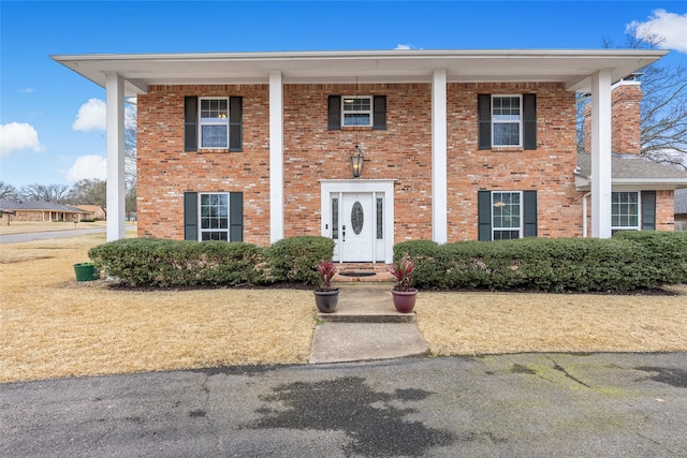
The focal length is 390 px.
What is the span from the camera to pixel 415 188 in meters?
10.5

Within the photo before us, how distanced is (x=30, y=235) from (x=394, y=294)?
36.7 m

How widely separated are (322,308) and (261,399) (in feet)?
8.76

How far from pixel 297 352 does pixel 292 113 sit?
25.0 ft

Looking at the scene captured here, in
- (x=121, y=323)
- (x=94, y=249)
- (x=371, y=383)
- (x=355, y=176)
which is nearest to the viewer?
(x=371, y=383)

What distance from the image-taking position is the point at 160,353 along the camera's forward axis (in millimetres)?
4449

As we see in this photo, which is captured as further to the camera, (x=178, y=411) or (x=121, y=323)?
(x=121, y=323)

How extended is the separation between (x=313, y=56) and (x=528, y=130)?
607cm

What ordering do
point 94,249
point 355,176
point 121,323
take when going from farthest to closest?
point 355,176 → point 94,249 → point 121,323

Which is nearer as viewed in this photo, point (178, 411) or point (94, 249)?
point (178, 411)

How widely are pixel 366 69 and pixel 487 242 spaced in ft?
16.4

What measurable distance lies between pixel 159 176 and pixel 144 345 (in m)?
7.05

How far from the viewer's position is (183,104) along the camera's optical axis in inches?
415

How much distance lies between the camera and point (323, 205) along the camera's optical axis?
34.4 ft

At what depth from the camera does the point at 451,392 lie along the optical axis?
11.5ft

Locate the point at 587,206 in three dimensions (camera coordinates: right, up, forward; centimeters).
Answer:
(659, 61, 1044)

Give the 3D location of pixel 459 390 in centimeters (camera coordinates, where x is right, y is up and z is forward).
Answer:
(107, -148, 354)

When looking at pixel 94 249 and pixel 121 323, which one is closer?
pixel 121 323

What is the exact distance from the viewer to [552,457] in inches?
99.5

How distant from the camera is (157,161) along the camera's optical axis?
10570 mm

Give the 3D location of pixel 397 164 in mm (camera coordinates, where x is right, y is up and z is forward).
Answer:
(1473, 1750, 10516)

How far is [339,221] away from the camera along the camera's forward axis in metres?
10.5

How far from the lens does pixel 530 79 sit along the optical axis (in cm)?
1026
